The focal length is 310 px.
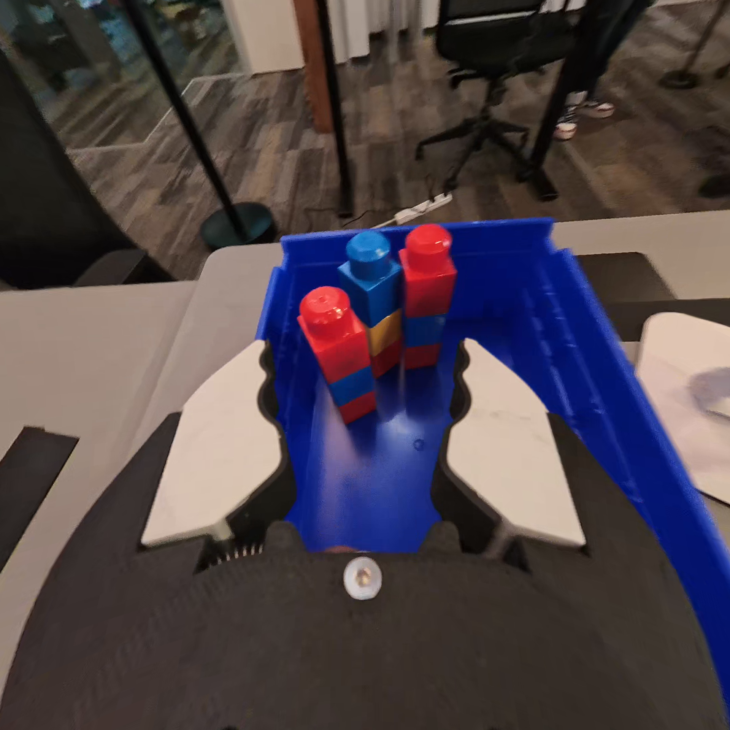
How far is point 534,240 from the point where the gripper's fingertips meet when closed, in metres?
0.189

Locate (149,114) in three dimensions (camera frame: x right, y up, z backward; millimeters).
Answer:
(-1851, 2151, -2632)

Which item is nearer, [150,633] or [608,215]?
[150,633]

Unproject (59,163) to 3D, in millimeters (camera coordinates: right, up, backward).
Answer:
(-569, 376, -571)

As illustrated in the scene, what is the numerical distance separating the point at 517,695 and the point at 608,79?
3.549 m

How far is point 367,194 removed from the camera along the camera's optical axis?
1731 mm

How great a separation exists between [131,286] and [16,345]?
0.515 ft

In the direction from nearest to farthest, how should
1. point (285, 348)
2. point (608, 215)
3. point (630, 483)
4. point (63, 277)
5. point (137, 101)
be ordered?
point (630, 483), point (285, 348), point (63, 277), point (608, 215), point (137, 101)

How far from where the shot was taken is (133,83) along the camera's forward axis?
3076 millimetres

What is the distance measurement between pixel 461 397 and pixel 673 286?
0.373 m

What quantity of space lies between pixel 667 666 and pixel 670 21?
492.4 cm

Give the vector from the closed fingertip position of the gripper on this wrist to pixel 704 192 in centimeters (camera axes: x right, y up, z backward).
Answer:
(159.0, 79.5, -129.1)

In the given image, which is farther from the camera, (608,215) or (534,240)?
(608,215)

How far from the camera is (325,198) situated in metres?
1.737

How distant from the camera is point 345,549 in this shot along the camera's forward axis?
0.216m

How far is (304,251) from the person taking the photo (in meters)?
0.254

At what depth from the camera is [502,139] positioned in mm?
1605

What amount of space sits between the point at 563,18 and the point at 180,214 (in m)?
2.032

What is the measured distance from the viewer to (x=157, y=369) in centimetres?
37.2

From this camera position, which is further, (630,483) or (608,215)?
(608,215)

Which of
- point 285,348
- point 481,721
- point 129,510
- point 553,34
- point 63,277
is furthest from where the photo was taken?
point 553,34

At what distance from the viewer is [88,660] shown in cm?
4.4

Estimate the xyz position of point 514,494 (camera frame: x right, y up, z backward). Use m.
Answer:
(0.032, -0.028, -0.066)

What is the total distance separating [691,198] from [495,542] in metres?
2.262

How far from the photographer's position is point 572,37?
122.7cm

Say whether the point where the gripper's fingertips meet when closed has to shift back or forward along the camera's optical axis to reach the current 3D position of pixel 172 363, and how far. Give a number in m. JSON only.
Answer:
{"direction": "forward", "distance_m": 0.177}

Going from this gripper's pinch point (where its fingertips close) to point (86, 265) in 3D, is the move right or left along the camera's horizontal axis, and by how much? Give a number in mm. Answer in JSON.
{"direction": "left", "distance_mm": 654}
